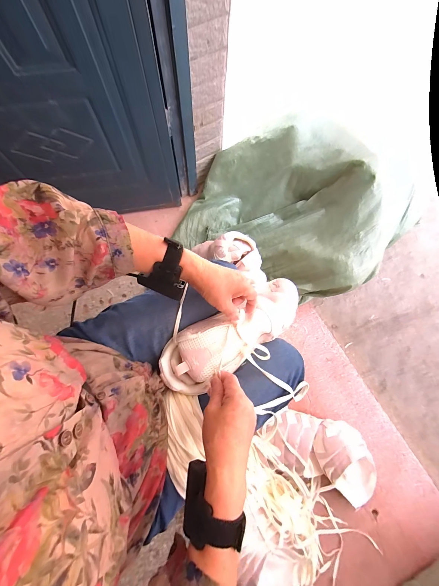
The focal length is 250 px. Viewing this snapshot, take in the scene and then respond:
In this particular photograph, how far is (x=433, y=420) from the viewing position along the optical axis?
2.910ft

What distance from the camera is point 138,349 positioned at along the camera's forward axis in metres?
0.415

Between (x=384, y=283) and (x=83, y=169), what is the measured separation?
119.7 cm

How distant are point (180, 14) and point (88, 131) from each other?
0.343 meters

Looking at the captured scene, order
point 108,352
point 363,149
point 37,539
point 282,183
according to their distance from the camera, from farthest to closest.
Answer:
point 282,183, point 363,149, point 108,352, point 37,539

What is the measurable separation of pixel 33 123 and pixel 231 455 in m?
0.830

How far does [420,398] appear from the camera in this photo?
908 mm

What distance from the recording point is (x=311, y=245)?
842mm

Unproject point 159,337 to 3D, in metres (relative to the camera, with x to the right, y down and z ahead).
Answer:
(-0.102, 0.076, 0.420)

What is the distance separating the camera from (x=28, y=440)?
170 mm

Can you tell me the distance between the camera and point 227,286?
1.141 ft

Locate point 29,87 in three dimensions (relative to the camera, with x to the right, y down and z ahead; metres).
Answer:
(-0.413, -0.446, 0.536)

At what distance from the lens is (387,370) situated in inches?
36.63

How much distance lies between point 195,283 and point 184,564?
28.8 centimetres

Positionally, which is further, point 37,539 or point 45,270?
point 45,270

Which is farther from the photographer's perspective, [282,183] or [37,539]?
[282,183]

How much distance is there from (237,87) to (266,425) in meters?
1.257

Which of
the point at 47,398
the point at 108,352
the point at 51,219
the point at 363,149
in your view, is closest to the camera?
the point at 47,398

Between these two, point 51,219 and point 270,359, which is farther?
point 270,359

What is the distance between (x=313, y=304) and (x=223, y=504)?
32.60 inches

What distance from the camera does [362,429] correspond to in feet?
2.788

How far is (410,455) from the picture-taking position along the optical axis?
83.5 cm

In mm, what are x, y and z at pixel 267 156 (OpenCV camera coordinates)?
(178, -506, 914)
